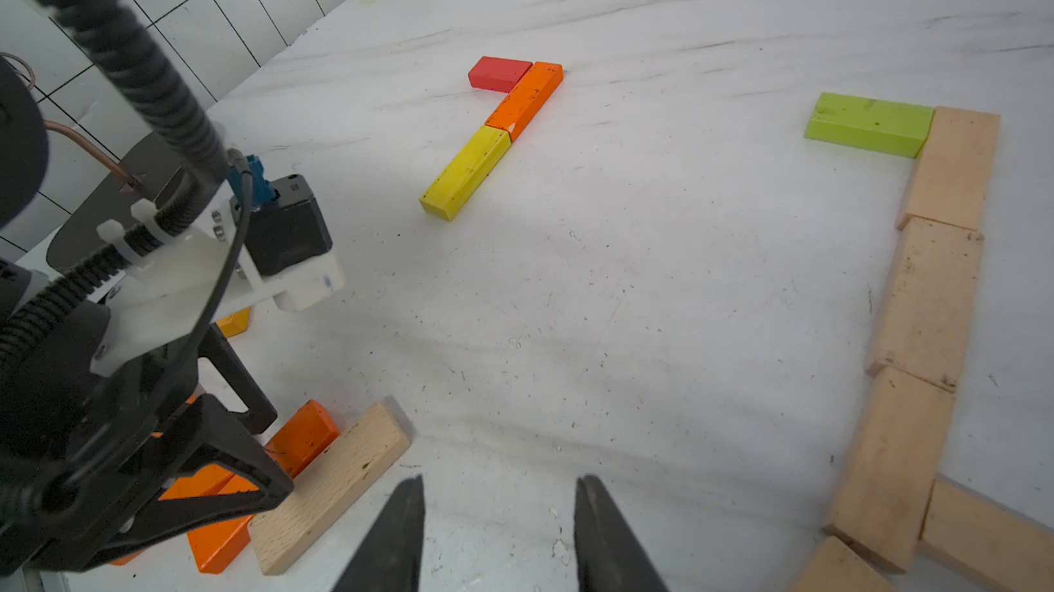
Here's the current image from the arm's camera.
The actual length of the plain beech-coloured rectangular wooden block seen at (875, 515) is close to 7.5cm.
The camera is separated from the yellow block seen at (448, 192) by 34.0cm.
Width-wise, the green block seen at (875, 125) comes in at 3.2cm.
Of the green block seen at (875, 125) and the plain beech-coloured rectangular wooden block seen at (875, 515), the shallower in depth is the plain beech-coloured rectangular wooden block.
